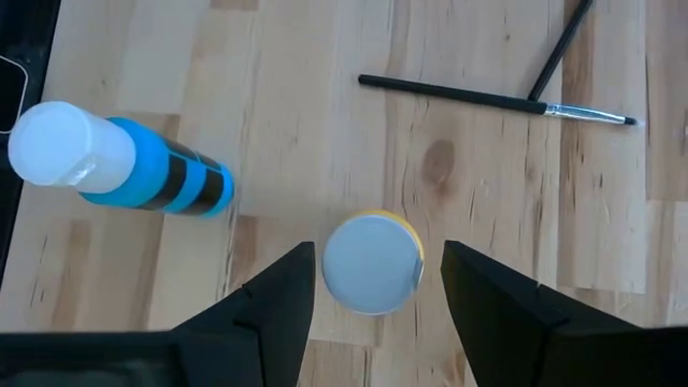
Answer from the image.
Should the robot shift its gripper right or left to make more space between the gripper and the white cap at column 70, row 149?
right

If the thin paintbrush at column 474, row 97 were picked up and set down at the white cap at column 70, row 149, which way would it have moved across the image: left or right?
left

Would the gripper's fingertips stop short of the thin paintbrush at column 474, row 97 on a forward move of 20 centimeters? Reply YES or NO.
NO

If someone dragged the white cap at column 70, row 149 to the thin paintbrush at column 474, row 97, would that drag bring the object closer to the camera or farther from it?
farther

